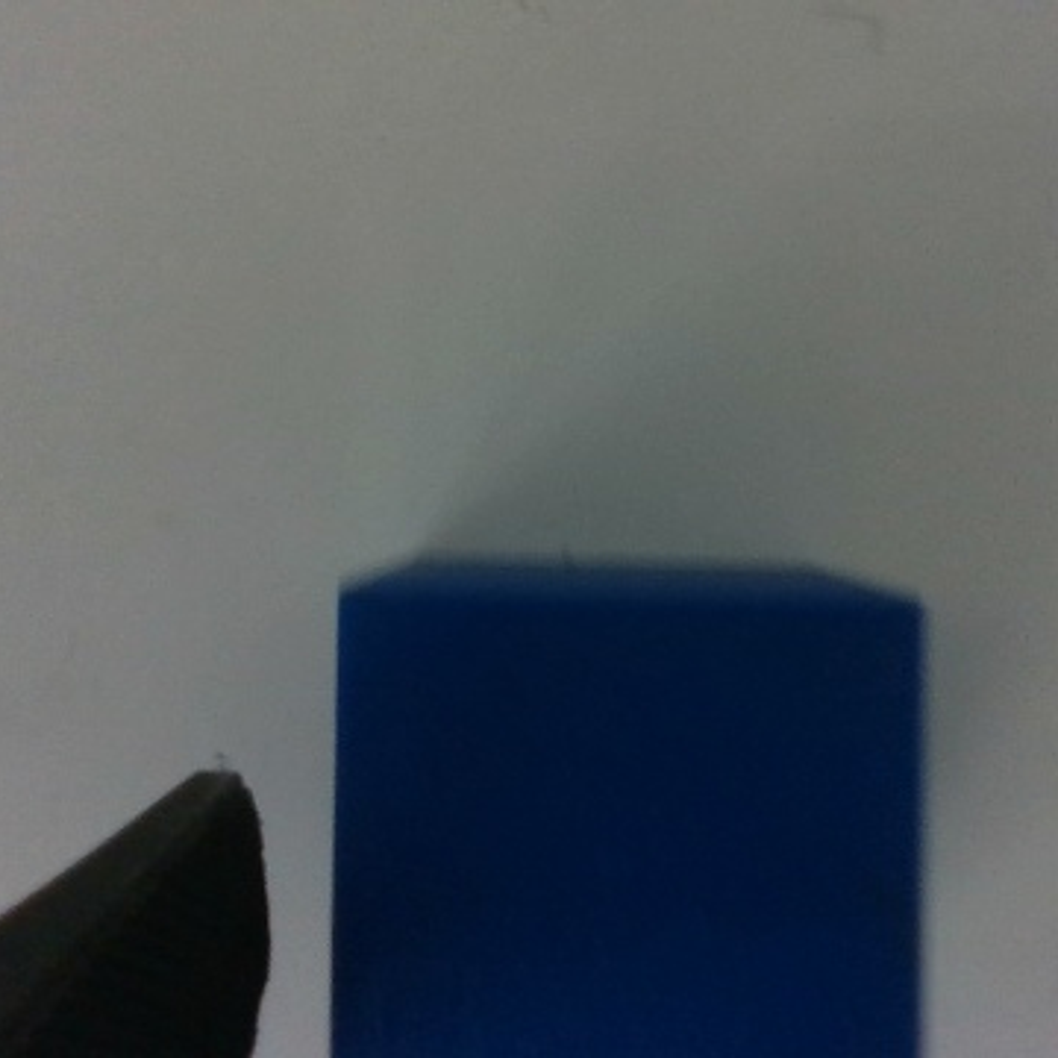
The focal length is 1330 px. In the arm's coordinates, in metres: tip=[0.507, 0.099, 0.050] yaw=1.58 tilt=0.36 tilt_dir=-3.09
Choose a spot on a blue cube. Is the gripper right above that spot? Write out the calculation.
Blue cube: pixel (630, 809)
Where the gripper would land: (666, 866)
Offset right in the picture ≈ -0.004 m
Offset up in the picture ≈ 0.005 m
Picture right, in the arm's axes = (cos(yaw), sin(yaw)) = (cos(1.58), sin(1.58)) = (-0.009, 1.000)
Picture up, in the arm's axes = (-sin(yaw), cos(yaw)) = (-1.000, -0.009)
Move = offset right × picture right + offset up × picture up = -0.004 × (-0.009, 1.000) + 0.005 × (-1.000, -0.009) = (-0.005, -0.004) m
Goal = tip + move = (0.507, 0.099) + (-0.005, -0.004) = (0.502, 0.095) m
Length of the move = √((-0.005)² + (-0.004)²) = 0.006 m
Lined up (within 0.02 m)? 0.006 < 0.02, so yes
